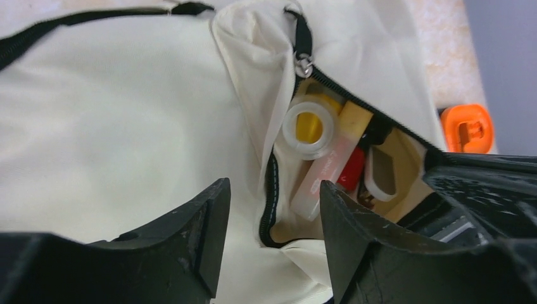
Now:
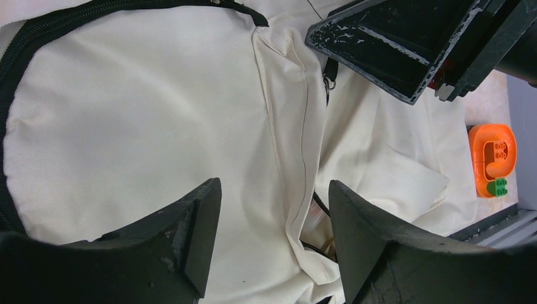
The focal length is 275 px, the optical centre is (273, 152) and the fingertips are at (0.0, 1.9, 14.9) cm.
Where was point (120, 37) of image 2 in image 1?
[69, 57]
